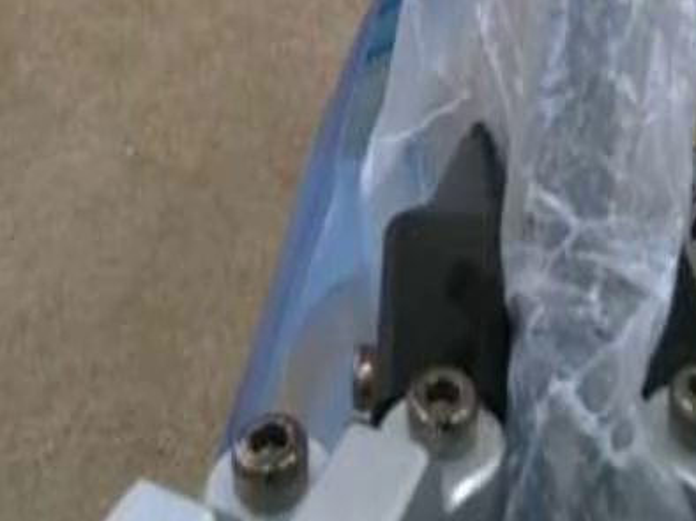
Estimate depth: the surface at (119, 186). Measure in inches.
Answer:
The camera is 19.8 inches from the surface at (119, 186).
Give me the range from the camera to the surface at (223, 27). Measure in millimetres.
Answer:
It's 554 millimetres away.
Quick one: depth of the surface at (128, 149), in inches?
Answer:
Approximately 20.2 inches.
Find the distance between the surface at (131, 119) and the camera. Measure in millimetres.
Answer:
I'd say 521 millimetres.
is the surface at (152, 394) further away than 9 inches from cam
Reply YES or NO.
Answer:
YES
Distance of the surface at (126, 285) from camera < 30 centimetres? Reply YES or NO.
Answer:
NO
